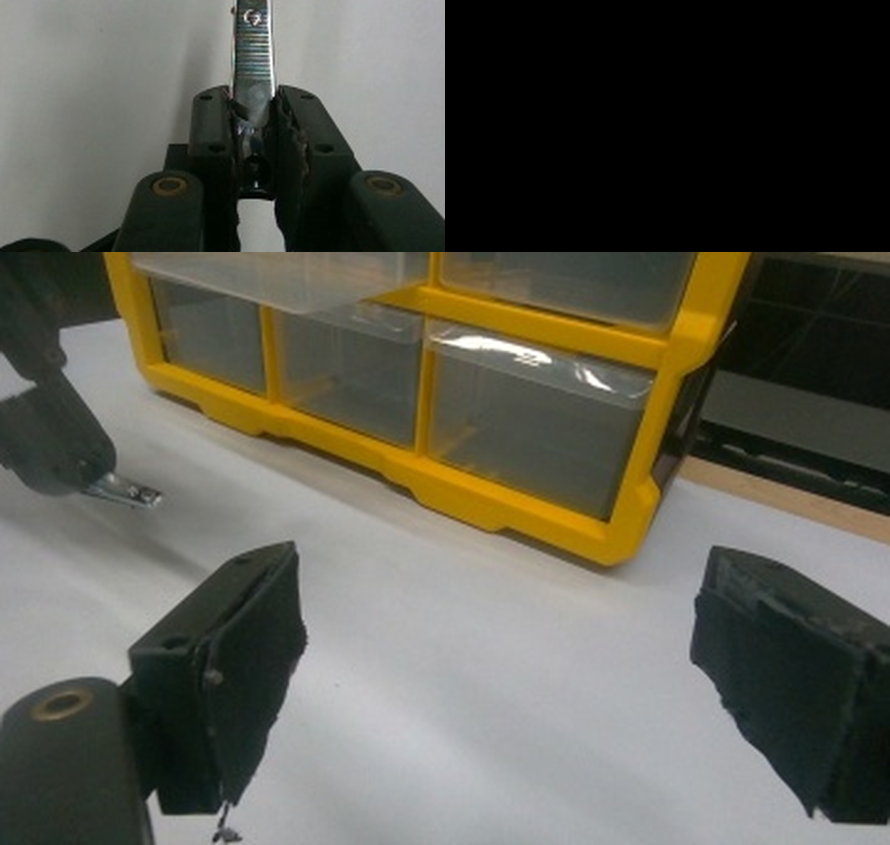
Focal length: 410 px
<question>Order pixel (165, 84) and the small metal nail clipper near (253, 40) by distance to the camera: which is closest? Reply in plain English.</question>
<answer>The small metal nail clipper near (253, 40) is closer.</answer>
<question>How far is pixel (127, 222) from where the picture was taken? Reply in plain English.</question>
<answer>Depth: 0.064 m.</answer>
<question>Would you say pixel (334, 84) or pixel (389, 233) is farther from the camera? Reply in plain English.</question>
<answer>Pixel (334, 84) sits farther back.</answer>
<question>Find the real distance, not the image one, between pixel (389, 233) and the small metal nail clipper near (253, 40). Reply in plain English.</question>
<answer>Approximately 0.050 m.</answer>
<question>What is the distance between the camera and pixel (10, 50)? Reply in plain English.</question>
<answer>Close to 0.166 m.</answer>
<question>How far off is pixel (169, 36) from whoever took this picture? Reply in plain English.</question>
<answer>Looks like 0.163 m.</answer>
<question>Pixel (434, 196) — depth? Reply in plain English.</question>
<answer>The camera is 0.153 m from pixel (434, 196).</answer>
